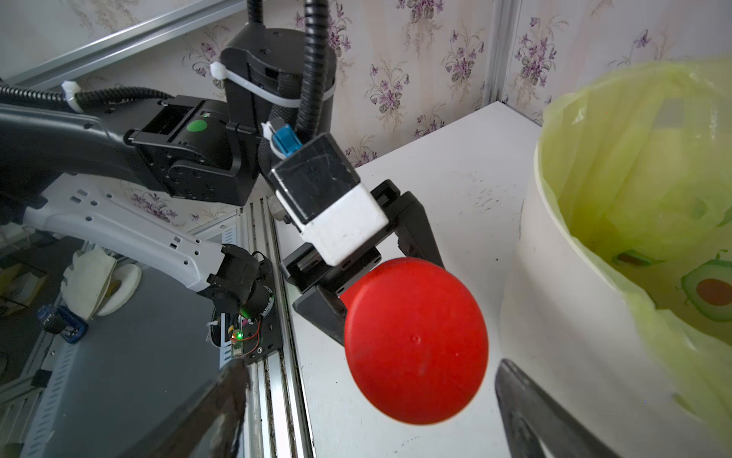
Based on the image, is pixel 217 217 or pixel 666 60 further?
pixel 217 217

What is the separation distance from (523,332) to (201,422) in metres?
0.29

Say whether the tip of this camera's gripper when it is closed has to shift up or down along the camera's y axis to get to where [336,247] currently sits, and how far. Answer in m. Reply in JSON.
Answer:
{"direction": "up", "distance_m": 0.043}

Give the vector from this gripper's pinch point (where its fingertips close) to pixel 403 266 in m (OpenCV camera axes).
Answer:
(0.016, -0.033, 0.028)

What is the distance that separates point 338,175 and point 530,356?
284mm

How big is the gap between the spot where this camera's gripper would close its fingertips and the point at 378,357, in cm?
2.1

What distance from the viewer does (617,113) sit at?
0.24 m

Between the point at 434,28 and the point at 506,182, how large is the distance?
0.38 meters

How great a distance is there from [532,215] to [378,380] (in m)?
0.15

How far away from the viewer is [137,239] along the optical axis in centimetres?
32.6

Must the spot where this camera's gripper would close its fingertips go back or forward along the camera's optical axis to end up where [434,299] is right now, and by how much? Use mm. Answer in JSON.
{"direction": "forward", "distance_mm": 24}

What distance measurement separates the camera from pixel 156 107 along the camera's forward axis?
216mm

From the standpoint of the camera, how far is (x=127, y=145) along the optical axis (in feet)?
0.64

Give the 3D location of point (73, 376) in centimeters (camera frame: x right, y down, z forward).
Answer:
(-60.1, 28.1, 52.2)

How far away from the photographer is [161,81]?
0.49 metres

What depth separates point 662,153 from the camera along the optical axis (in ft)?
0.81

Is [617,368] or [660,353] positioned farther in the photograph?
[617,368]

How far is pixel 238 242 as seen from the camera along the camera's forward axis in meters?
0.64

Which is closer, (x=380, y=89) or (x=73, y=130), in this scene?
(x=73, y=130)

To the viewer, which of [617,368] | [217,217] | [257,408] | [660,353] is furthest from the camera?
[217,217]

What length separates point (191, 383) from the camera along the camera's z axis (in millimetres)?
459

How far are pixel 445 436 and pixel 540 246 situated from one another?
296 millimetres

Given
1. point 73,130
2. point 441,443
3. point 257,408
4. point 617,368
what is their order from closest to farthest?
point 617,368, point 73,130, point 441,443, point 257,408

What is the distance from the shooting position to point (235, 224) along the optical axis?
68.5cm

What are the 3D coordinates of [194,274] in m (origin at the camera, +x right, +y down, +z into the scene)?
(-0.252, 0.063, 0.371)

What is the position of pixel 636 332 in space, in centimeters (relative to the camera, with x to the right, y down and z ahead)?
(12.6, 4.6, 12.1)

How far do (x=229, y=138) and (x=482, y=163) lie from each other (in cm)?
57.3
